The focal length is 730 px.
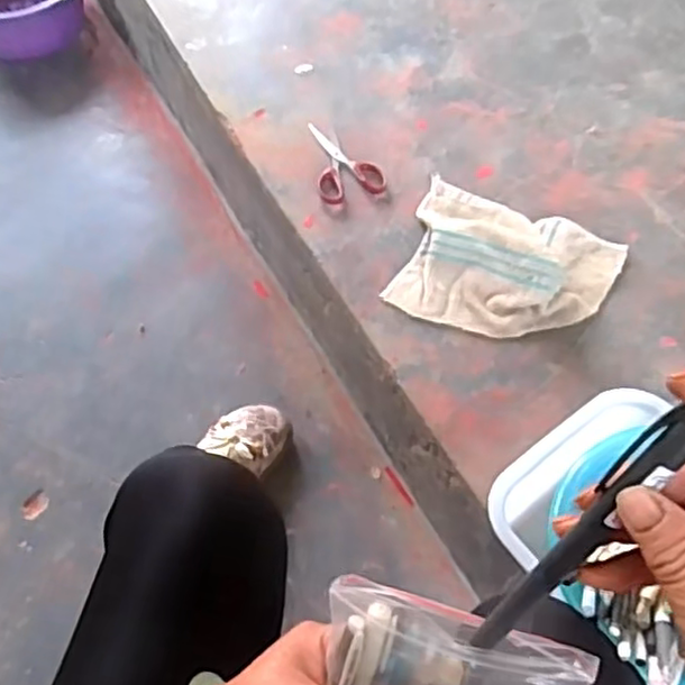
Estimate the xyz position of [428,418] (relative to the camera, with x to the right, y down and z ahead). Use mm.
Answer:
(89, 80, 769)

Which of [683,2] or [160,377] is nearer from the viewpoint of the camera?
[160,377]

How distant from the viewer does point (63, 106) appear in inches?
50.77

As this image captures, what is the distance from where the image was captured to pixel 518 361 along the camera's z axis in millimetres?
805

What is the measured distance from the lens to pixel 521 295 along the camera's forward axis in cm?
83.2

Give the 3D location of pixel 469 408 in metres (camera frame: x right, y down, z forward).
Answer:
(0.133, 0.070, 0.775)

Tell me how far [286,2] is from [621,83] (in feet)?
1.678

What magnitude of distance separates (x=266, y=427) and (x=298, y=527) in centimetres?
12.9

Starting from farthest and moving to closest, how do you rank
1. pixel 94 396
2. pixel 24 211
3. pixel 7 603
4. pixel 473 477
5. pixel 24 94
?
pixel 24 94
pixel 24 211
pixel 94 396
pixel 7 603
pixel 473 477

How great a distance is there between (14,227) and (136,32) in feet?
1.370

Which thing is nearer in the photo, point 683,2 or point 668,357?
point 668,357

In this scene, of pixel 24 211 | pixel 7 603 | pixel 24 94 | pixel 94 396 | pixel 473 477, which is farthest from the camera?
pixel 24 94

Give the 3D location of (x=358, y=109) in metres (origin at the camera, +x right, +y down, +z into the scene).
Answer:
(0.021, -0.318, 1.023)

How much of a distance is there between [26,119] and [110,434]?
26.09 inches

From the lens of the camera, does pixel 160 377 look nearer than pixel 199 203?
Yes

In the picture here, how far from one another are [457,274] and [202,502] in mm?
500

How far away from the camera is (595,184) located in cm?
95.8

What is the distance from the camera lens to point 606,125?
3.328 ft

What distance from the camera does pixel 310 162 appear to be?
3.142 feet

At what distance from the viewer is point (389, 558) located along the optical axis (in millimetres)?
862

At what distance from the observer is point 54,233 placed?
44.74 inches

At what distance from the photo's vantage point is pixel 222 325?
40.26 inches

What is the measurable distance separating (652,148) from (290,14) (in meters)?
0.564
